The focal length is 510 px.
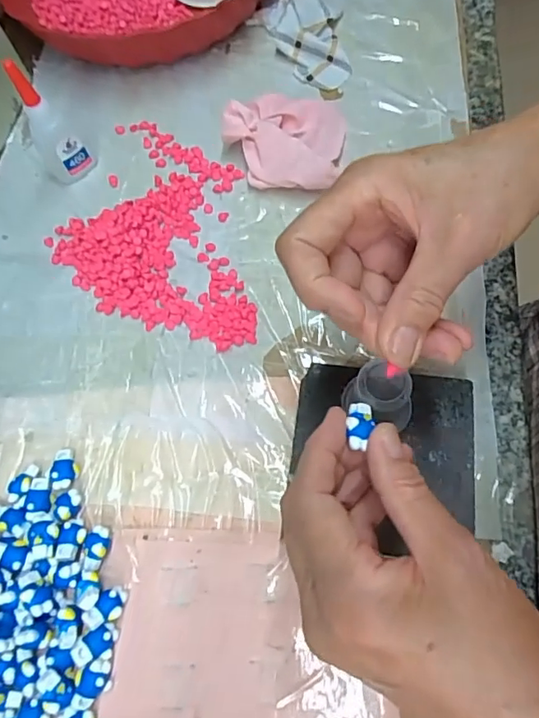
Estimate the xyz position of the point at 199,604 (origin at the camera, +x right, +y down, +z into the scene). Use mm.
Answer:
(-36, 128, 277)

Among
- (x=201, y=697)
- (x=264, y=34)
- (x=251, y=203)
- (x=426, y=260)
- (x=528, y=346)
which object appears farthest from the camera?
(x=264, y=34)

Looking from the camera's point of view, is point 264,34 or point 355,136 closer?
point 355,136

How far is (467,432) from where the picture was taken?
10.88 inches

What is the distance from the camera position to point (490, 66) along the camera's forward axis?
0.407 meters

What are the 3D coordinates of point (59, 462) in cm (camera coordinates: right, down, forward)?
(-11.8, 5.8, 30.2)

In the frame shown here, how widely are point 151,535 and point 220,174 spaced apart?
25.1 cm

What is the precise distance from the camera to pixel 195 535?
28.9cm

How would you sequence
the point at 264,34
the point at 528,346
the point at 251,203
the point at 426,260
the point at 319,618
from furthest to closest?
the point at 264,34
the point at 251,203
the point at 528,346
the point at 426,260
the point at 319,618

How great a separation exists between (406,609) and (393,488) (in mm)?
45

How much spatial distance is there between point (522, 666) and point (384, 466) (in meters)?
0.077

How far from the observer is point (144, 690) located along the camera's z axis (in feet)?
0.871

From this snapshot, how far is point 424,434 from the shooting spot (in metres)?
0.277

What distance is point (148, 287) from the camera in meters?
0.343

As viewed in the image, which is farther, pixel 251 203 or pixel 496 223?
pixel 251 203

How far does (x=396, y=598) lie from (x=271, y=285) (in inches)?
8.68

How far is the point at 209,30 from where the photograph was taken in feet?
1.292

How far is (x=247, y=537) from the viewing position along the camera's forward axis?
0.932 ft

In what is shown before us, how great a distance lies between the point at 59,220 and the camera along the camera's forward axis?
38.3 centimetres

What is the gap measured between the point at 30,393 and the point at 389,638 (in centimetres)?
25.9

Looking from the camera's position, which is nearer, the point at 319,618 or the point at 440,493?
the point at 319,618

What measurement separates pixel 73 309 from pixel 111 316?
0.092 feet

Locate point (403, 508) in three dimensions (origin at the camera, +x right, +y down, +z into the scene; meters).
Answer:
(0.051, 0.057, 0.194)
